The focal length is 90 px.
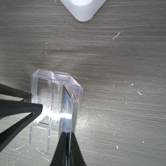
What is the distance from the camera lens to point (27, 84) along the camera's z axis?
162mm

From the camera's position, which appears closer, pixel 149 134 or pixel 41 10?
pixel 41 10

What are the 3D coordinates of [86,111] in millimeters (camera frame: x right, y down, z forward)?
(6, 47, 164)

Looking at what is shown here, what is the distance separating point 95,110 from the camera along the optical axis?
163 mm

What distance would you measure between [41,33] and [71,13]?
0.056 meters

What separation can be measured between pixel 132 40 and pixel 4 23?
0.675 ft

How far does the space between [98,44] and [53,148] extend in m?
0.201

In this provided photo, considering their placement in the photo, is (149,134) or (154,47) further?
(149,134)

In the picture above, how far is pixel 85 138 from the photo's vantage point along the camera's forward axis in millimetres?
175

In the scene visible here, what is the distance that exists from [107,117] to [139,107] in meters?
0.051

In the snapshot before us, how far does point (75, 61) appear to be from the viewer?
149 millimetres

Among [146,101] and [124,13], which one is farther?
[146,101]

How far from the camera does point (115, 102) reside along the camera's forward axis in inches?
6.22

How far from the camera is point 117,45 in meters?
0.141

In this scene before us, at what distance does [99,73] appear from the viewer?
15.0 cm

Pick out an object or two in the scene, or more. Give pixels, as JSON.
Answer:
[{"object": "clear acrylic stand", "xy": [43, 93]}]

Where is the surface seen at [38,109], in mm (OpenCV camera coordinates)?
(-63, 34, 124)

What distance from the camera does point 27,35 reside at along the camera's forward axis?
14.6cm
